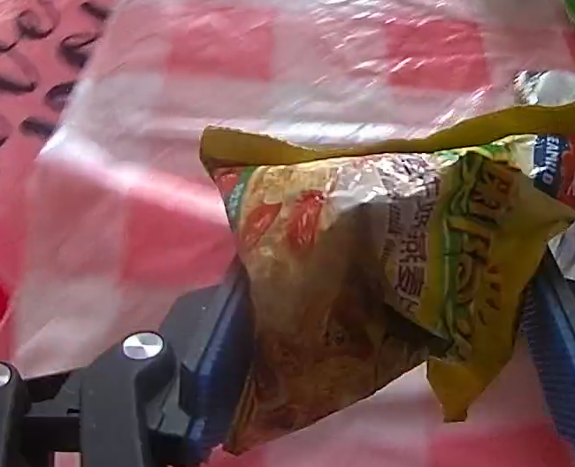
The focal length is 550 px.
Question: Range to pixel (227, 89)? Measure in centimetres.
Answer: 25.2 cm

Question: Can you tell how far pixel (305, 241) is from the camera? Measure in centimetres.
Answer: 9.6 cm

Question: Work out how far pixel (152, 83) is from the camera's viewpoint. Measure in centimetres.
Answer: 25.2 cm

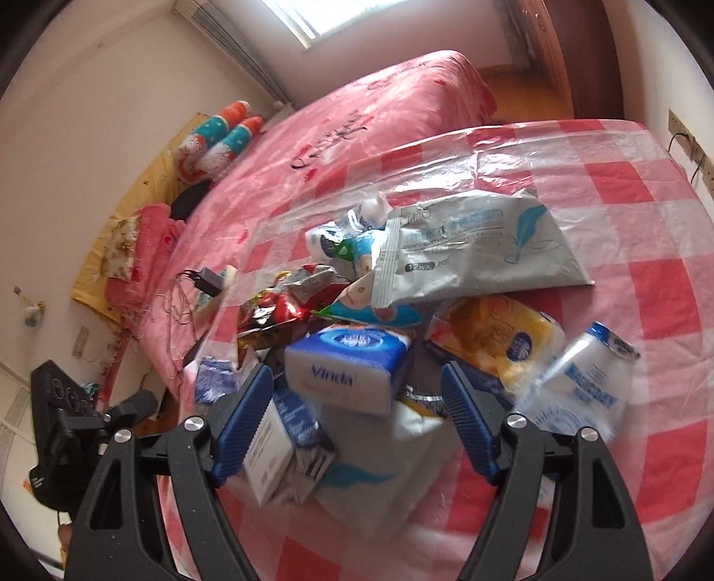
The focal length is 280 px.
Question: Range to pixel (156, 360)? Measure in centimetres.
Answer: 79.9 cm

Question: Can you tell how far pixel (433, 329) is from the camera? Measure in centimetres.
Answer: 16.5 cm

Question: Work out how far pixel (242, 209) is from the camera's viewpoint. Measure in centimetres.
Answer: 91.3 cm

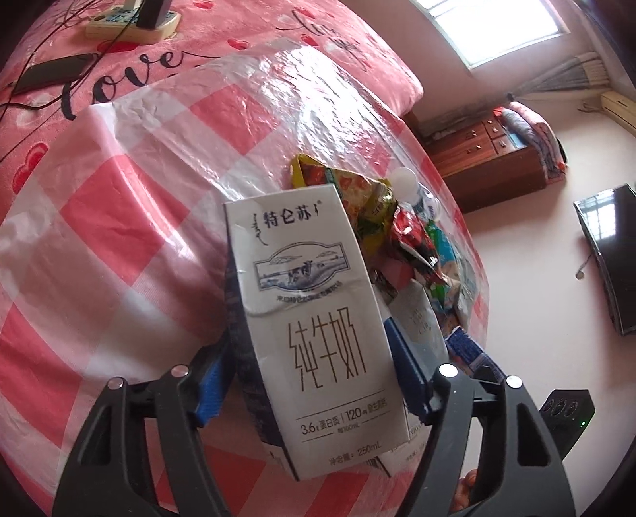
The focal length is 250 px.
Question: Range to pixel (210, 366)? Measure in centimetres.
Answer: 7.7 cm

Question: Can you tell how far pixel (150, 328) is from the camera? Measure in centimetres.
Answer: 9.3 cm

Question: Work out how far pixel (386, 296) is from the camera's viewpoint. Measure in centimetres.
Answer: 17.6 cm

